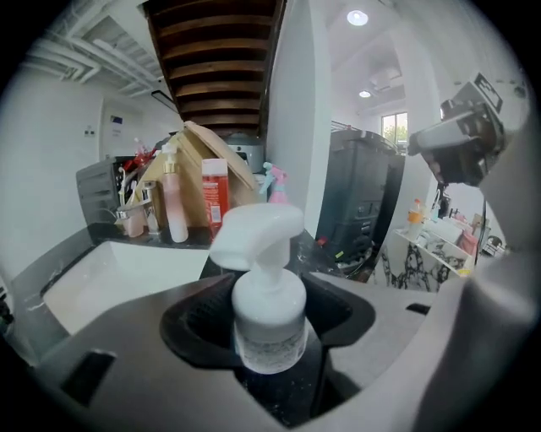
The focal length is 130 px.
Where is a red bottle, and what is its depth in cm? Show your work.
Position in the image: (215, 196)
Edges: (204, 197), (228, 196)
Span in the image = √((228 - 204)² + (197 - 196)²) = 24 px
Physical span ≈ 5.4 cm
Distance = focal length × physical span / span in the image = 130 × 5.4 / 24 = 29.2 cm
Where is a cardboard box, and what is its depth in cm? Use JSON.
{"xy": [196, 156], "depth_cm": 29.8}
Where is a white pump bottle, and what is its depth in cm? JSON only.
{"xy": [269, 317], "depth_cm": 6.4}
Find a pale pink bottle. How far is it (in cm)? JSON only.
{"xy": [175, 207], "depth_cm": 29.3}
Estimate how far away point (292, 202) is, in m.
0.890
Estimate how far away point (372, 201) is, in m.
0.779
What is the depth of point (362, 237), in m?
0.852
